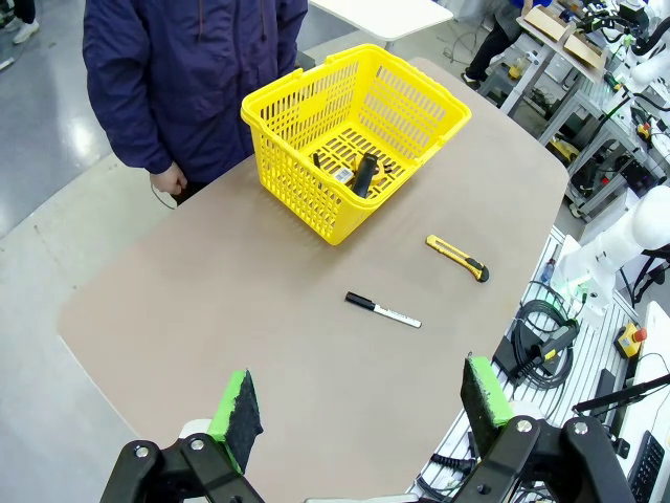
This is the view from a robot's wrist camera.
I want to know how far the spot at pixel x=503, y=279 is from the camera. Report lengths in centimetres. Maybe 72.0 centimetres.
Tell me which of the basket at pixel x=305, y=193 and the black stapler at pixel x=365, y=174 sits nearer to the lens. The basket, by the look of it.
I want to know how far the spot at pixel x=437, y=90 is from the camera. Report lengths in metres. 0.654 metres, roughly.
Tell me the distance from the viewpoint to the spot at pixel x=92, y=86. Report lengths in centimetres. Maybe 54.0 centimetres.
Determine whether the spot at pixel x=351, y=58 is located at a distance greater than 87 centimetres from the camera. no
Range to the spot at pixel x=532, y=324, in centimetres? 85.6 centimetres, roughly.
